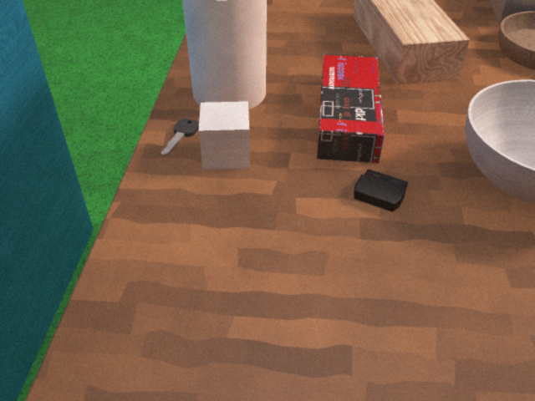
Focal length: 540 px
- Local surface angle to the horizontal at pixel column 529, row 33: 0 deg
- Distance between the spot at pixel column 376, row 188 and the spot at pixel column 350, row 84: 107 mm
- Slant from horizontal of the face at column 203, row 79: 89 deg
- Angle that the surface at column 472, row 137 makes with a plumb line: 5 deg
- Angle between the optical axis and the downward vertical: 47 deg
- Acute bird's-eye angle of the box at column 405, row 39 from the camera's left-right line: 81 deg
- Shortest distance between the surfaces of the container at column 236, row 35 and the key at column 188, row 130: 22 mm
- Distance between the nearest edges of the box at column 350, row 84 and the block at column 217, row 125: 51 mm
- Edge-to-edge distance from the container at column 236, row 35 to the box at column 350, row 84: 48 mm
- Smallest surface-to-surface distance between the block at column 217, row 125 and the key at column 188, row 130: 11 mm
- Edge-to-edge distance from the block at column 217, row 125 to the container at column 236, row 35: 37 mm
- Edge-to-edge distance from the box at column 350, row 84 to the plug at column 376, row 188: 15 mm
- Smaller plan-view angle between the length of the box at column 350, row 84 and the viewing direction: 6 deg
